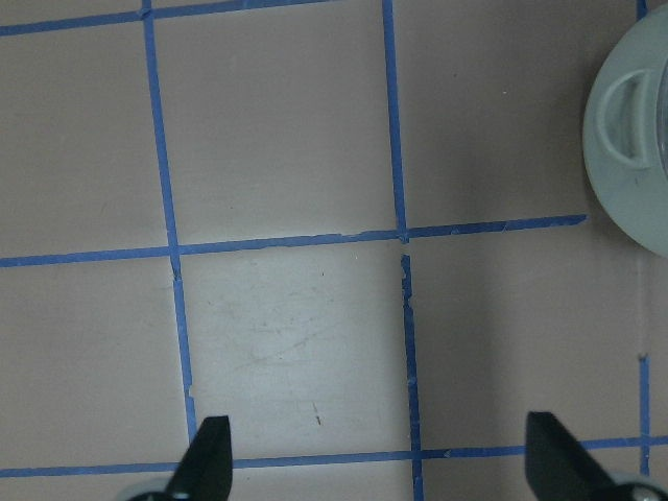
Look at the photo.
Query: From where this photo was taken, how far away is the point at (189,215)? Roughly is fine.
Result: ~493mm
Query: Could you tell me how far apart the point at (189,215) and the point at (313,206) really are? Roughly is fine.
Result: ~126mm
Query: Say the depth of the point at (313,206). Roughly is fine.
Result: ~487mm
Query: What is the distance between the camera and the point at (443,453)? Roughly is fine.
Result: ~516mm
Query: depth from camera for the point at (323,234)
Roughly is fine.
Result: ~491mm
Query: What distance is the point at (568,434) from the camera at? Roughly is fine.
Result: ~131mm
